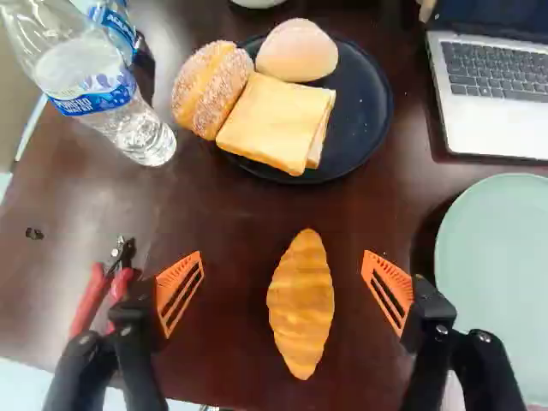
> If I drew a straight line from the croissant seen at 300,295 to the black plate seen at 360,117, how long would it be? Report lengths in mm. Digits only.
245
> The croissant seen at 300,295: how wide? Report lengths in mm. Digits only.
64
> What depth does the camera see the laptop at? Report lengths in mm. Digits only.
298
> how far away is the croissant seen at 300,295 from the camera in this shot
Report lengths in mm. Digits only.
187
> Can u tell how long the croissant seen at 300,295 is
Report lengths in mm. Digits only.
136
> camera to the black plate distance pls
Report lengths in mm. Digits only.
279
